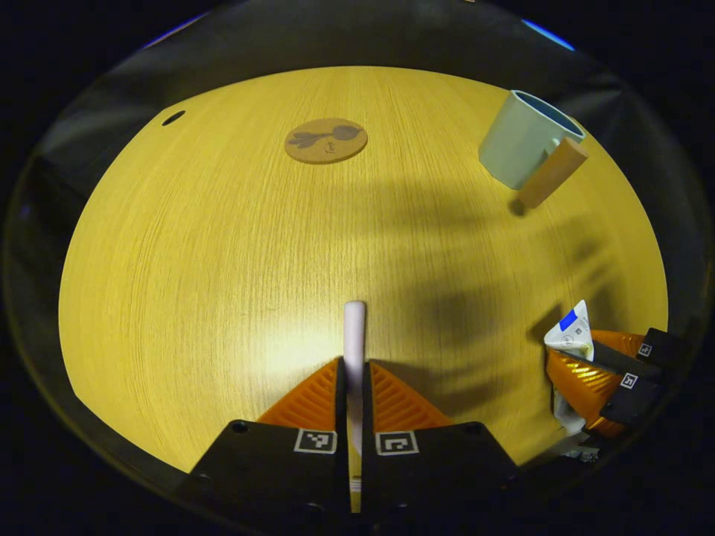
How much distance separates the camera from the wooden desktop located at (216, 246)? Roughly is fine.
The wooden desktop located at (216, 246) has a depth from the camera of 16 cm.
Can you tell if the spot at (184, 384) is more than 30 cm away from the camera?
no
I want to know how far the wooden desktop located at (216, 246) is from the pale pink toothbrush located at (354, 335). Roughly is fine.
Taking depth into account, the wooden desktop located at (216, 246) and the pale pink toothbrush located at (354, 335) are 13 cm apart.
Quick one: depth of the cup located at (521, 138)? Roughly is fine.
The distance between the camera and the cup located at (521, 138) comes out to 14 cm.
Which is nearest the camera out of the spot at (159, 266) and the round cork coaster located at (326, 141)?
For the spot at (159, 266) versus the round cork coaster located at (326, 141), closer to the camera is the spot at (159, 266).
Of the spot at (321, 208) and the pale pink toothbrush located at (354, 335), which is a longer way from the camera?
Of the pair the spot at (321, 208) and the pale pink toothbrush located at (354, 335), the one farther out is the spot at (321, 208).
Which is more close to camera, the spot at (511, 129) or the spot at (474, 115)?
The spot at (511, 129) and the spot at (474, 115) differ in depth, and the closer of them is the spot at (511, 129).
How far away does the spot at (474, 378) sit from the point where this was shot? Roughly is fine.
The spot at (474, 378) has a depth from the camera of 14 cm.
